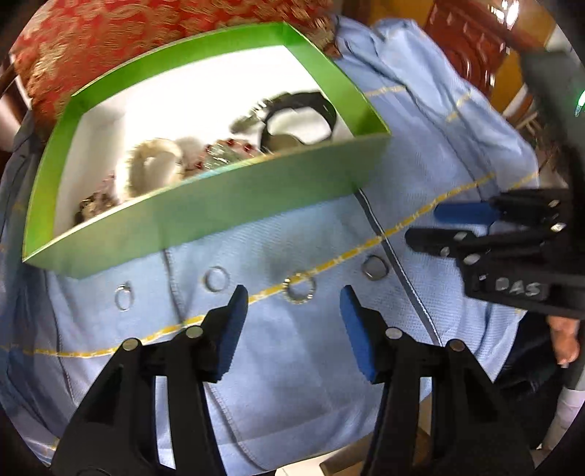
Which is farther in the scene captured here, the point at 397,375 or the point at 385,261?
the point at 385,261

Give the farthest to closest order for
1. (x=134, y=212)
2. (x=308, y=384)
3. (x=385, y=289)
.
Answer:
(x=385, y=289), (x=308, y=384), (x=134, y=212)

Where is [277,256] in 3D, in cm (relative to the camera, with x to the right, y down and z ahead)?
(-1.1, 1.7, 16.2)

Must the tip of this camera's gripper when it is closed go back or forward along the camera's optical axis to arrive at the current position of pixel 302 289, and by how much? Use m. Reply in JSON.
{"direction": "forward", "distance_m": 0.025}

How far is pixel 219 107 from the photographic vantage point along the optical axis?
0.206 m

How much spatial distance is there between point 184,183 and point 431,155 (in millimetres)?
239

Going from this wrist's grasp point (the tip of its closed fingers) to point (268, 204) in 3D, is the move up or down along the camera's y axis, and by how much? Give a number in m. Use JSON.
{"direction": "up", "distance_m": 0.055}

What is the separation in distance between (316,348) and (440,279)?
11.5 centimetres

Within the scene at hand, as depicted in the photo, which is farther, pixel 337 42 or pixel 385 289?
pixel 337 42

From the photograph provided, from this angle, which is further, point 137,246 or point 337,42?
point 337,42

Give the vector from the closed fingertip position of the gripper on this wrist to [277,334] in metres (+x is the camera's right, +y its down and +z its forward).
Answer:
(-0.010, 0.034, 0.012)

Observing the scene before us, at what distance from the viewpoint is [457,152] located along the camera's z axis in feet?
0.691

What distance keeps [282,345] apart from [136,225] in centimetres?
12.2

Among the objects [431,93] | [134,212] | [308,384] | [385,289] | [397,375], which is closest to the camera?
[397,375]

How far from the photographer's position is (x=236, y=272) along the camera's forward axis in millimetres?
156

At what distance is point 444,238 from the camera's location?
0.394 feet

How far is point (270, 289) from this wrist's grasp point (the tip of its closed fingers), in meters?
0.028

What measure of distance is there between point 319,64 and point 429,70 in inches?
7.22

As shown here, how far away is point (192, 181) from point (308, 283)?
103mm

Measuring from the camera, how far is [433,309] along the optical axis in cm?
14.7

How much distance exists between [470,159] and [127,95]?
1.404ft

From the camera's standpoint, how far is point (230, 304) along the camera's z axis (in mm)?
97

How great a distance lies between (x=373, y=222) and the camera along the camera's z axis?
17.6 centimetres

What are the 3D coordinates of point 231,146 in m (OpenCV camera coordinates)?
(-0.050, -0.072, 0.173)

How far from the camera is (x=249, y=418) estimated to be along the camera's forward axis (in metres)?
0.115

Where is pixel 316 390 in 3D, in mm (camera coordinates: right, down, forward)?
(17, 108, 127)

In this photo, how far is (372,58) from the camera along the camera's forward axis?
23.5 cm
